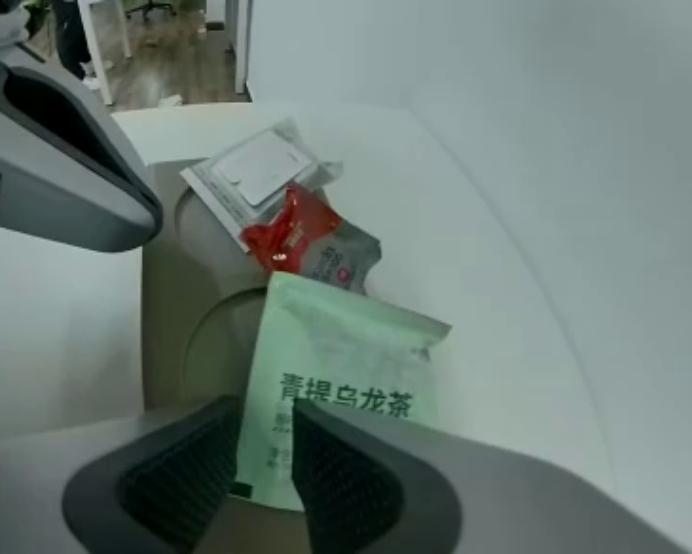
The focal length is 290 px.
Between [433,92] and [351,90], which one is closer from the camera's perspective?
[433,92]

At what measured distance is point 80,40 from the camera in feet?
3.141

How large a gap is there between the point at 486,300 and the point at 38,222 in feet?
1.080

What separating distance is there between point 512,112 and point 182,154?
1.259 feet

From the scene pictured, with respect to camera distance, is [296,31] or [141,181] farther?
[296,31]

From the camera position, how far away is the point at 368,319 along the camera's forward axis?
13.4cm

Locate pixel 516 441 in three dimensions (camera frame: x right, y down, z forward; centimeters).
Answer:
(14.9, 13.6, 22.1)

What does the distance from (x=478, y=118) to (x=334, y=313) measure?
1.192 feet

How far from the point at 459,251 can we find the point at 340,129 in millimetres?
212

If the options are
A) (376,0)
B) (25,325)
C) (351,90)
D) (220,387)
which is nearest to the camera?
(220,387)

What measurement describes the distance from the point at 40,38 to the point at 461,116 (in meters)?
4.141

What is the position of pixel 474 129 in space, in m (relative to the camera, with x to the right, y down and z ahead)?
(0.181, -0.192, 0.360)

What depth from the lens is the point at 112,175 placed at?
0.080m

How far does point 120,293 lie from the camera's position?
17.9 centimetres

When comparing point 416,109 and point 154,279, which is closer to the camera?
point 154,279

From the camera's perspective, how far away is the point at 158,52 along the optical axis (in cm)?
170.2

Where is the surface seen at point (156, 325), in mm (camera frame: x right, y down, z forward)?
(-87, 24, 115)

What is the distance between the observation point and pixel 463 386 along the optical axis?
22.9 centimetres

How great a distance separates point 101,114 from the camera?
0.082 metres

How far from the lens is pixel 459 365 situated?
9.36 inches

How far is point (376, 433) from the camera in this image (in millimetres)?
86

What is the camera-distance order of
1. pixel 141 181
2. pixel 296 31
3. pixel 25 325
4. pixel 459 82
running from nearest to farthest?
1. pixel 141 181
2. pixel 25 325
3. pixel 459 82
4. pixel 296 31

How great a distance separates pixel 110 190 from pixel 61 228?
23 mm
